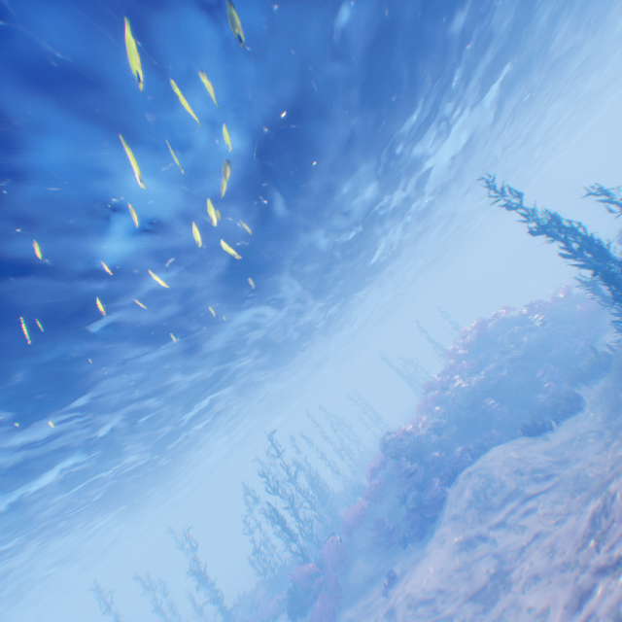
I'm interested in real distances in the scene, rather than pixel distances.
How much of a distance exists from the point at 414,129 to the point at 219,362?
15070 millimetres

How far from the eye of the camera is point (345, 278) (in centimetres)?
2208

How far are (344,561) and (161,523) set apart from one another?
59834mm

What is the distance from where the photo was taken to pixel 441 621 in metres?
7.71

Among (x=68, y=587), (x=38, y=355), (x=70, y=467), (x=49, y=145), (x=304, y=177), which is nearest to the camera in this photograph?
(x=49, y=145)

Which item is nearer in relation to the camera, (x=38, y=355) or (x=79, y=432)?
(x=38, y=355)

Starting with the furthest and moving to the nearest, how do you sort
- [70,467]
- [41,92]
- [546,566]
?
[70,467] → [546,566] → [41,92]

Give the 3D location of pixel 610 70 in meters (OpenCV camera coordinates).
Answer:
(28.08, -22.53, 29.12)

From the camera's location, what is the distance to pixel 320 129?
9.40 metres

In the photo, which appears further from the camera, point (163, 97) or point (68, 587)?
point (68, 587)

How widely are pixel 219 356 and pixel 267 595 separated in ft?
60.2

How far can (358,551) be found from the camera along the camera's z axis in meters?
15.2

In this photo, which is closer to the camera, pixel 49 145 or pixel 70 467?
pixel 49 145

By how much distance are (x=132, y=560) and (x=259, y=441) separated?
4609 cm

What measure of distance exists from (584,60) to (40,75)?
1254 inches

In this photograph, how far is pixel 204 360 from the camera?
1628cm

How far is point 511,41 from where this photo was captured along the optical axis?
13.1 metres

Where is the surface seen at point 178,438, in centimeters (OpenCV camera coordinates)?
(-1021, 984, 2394)

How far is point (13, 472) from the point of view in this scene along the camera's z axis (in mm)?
12102

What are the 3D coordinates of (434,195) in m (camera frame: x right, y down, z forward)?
(8.65, -8.04, 21.70)

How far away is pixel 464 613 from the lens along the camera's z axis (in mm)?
7477

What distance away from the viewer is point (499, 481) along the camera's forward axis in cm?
1041

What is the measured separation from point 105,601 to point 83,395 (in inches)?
787
